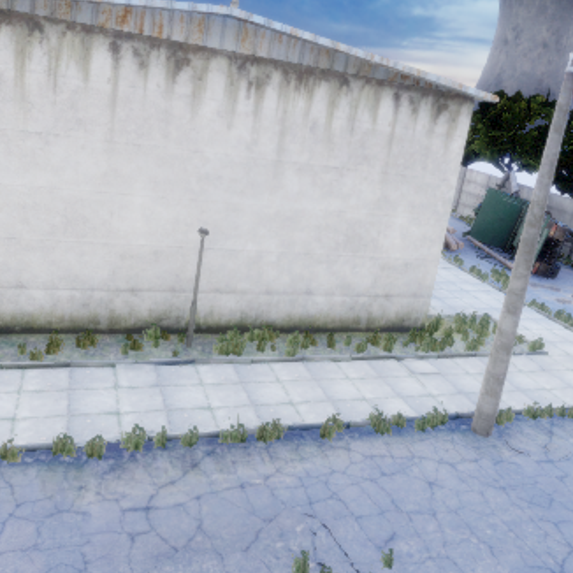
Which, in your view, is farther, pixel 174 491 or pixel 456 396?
pixel 456 396

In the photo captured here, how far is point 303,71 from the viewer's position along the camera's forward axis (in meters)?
14.8

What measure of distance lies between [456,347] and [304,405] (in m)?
7.04

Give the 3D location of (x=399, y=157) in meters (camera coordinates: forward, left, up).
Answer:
(16.78, -3.49, 4.02)

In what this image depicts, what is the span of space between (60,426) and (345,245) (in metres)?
9.27

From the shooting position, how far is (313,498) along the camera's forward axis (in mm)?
11068

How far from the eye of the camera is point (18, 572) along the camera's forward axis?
8720 millimetres

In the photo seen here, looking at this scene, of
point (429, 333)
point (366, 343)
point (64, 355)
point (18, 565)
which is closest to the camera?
point (18, 565)

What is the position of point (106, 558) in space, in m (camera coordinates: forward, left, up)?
(9.16, 2.69, -3.99)

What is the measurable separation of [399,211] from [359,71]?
458cm

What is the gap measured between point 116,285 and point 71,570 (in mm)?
7897

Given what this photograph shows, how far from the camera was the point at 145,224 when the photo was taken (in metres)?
15.0

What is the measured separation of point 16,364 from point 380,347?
400 inches

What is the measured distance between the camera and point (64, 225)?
14398 mm

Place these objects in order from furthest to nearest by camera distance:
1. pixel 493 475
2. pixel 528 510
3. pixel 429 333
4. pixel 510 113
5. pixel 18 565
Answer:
pixel 510 113 > pixel 429 333 > pixel 493 475 > pixel 528 510 > pixel 18 565

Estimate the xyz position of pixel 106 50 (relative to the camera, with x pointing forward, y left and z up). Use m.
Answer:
(13.11, 4.38, 5.78)

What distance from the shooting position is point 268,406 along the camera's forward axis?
1372 cm

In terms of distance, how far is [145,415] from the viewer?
12.7 metres

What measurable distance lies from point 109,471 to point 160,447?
115 centimetres

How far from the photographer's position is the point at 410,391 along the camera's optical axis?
1551cm

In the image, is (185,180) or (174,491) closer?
(174,491)

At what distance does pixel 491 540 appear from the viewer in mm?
10753
